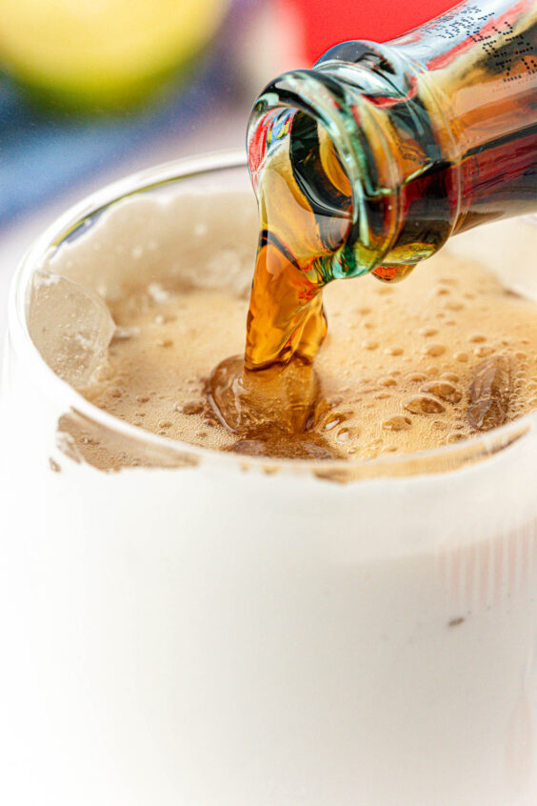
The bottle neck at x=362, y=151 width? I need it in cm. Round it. Approx. 3cm
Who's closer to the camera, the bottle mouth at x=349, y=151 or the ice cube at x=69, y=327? The bottle mouth
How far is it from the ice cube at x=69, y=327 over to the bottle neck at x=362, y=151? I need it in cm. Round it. Approx. 7cm
